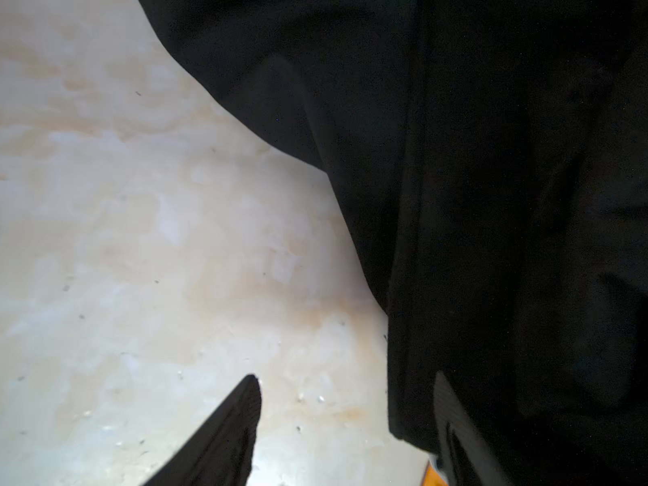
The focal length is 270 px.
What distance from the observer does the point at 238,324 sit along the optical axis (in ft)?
0.524

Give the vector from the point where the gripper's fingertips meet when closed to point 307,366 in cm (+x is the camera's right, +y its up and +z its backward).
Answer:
(-1.8, -1.9, -6.7)

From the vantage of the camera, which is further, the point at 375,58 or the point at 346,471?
the point at 346,471

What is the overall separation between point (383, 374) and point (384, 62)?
0.527 ft

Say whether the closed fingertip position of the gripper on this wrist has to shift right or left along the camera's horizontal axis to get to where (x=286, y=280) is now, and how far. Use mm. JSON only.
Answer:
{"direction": "left", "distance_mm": 30}

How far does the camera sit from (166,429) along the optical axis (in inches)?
5.99

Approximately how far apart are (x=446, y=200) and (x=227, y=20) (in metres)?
0.134

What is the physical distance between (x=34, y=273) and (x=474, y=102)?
0.223m

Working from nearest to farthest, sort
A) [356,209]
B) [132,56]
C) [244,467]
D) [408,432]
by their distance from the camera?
[244,467] → [408,432] → [356,209] → [132,56]

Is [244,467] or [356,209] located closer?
[244,467]

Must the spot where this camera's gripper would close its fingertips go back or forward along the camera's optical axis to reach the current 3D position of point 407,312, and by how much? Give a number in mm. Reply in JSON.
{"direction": "forward", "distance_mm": 27}

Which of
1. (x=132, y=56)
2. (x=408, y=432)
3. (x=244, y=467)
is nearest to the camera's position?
(x=244, y=467)

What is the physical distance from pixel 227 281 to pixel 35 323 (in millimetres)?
90

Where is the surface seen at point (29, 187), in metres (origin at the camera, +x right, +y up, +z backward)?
(-0.150, 0.027, -0.155)

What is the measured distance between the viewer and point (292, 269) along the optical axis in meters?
0.165

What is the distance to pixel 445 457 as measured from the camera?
80mm

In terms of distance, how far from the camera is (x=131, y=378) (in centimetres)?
15.2

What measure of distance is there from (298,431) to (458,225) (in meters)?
0.137

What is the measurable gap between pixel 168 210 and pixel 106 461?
12.1 cm

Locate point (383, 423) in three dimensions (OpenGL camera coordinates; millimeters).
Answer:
(37, -102, -164)

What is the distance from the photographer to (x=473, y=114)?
108 mm

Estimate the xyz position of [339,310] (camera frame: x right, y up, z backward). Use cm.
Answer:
(1.0, -3.8, -16.6)

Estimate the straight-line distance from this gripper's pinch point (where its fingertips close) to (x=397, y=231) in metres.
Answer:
0.069

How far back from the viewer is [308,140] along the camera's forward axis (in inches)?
5.62

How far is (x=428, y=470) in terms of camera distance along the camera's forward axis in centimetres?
16.3

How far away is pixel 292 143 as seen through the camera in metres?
0.150
